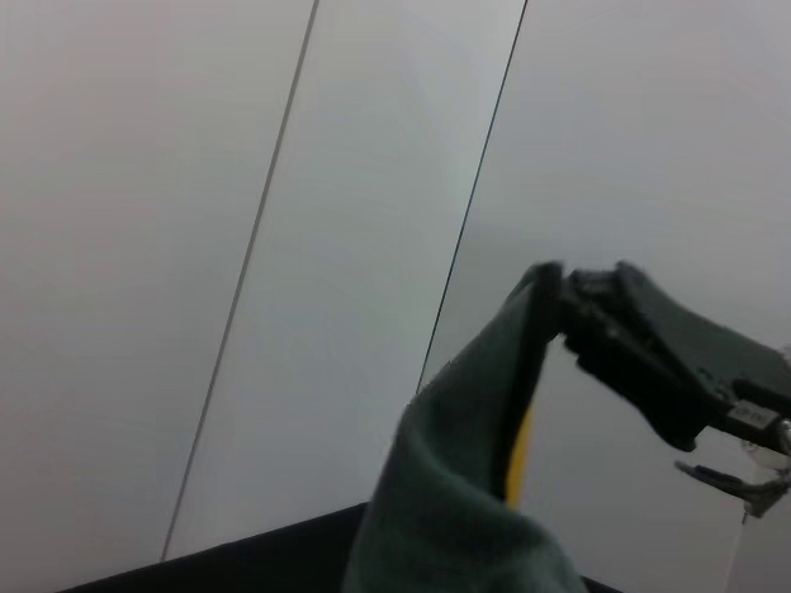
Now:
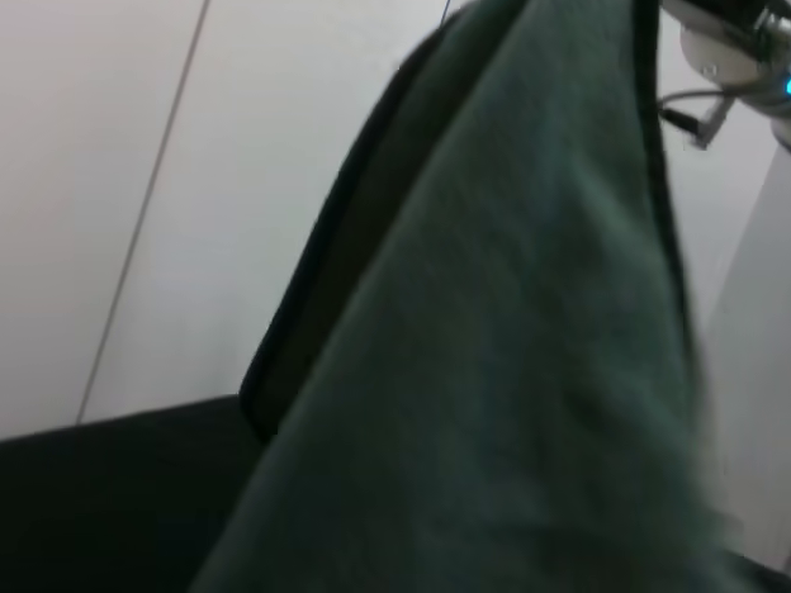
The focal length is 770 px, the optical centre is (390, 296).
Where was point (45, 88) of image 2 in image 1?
[139, 257]
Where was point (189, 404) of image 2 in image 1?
[266, 530]
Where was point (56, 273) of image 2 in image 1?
[147, 416]
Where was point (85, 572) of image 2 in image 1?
out of view
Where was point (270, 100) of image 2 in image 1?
[332, 243]
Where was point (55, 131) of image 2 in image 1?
[148, 292]
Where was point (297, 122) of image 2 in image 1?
[356, 258]
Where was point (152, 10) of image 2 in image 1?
[229, 181]
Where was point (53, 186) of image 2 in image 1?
[146, 340]
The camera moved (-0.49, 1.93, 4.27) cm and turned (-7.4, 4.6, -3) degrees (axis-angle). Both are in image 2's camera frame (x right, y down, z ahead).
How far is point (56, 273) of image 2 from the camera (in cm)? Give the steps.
Same point in image 1: (147, 416)
Lens distortion: small
Corrected for the turn = (147, 416) rotated by (7.4, -4.6, 3) degrees = (77, 303)
Disparity in y = 303 - 273 = 30 px
Pixels from centre = 303 - 296 = 7 px
Depth = (focal length * move down - pixels from centre * move ahead) / disparity = (770 * 1.93 - 7 * 4.27) / 30 = (1486.1 - 29.89) / 30 = 1456.21 / 30 = 48.5 cm
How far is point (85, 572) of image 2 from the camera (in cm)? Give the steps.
Same point in image 1: out of view, so can't triangulate
Depth ~ 39.5 cm
